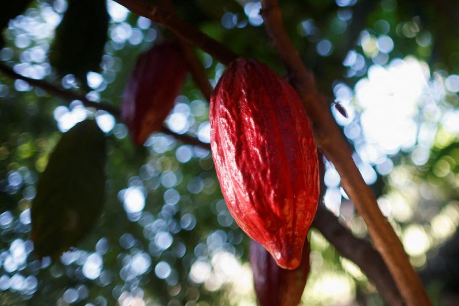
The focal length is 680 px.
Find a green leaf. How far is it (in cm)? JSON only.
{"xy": [70, 190], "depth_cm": 76.7}
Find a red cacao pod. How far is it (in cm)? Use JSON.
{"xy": [264, 157], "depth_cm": 56.7}
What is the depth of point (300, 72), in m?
0.66
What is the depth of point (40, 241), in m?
0.74
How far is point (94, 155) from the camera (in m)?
0.80
